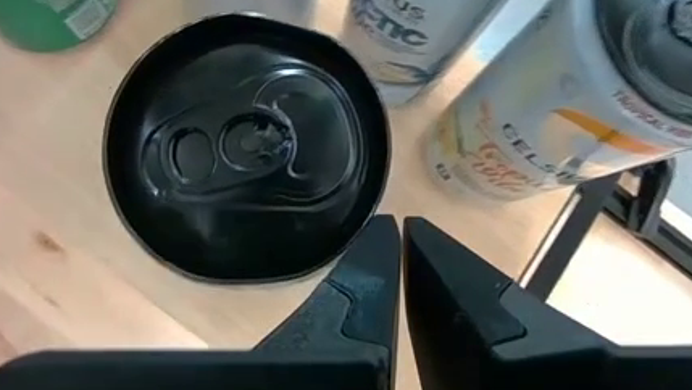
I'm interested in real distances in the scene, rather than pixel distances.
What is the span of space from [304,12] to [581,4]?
0.140 m

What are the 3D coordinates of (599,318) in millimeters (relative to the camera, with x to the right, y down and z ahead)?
(197, 95, 409)

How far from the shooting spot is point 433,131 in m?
0.255

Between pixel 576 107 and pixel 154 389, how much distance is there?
122 mm

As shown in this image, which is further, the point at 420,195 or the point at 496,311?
the point at 420,195

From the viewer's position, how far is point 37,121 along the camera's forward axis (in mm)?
246

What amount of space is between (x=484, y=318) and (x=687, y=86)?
0.088 meters

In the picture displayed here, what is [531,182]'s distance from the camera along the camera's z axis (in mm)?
189

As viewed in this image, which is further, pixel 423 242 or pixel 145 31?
pixel 145 31

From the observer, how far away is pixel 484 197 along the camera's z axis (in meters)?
0.237

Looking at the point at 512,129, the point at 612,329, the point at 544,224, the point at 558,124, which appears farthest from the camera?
the point at 612,329

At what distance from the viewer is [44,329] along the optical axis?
14.62 inches

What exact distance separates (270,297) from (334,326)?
191mm

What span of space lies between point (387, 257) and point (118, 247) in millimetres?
194

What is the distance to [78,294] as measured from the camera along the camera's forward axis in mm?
376

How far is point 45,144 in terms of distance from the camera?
246 millimetres

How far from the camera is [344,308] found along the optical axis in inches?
2.71

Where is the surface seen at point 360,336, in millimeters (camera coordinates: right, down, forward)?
(2, 16, 62)

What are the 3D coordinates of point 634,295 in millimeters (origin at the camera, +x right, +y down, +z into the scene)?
(228, 79, 413)

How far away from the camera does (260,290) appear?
0.250 metres

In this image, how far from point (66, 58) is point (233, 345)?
0.157m

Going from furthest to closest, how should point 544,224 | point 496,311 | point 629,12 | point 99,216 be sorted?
point 544,224
point 99,216
point 629,12
point 496,311

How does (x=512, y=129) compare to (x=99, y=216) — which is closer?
(x=512, y=129)
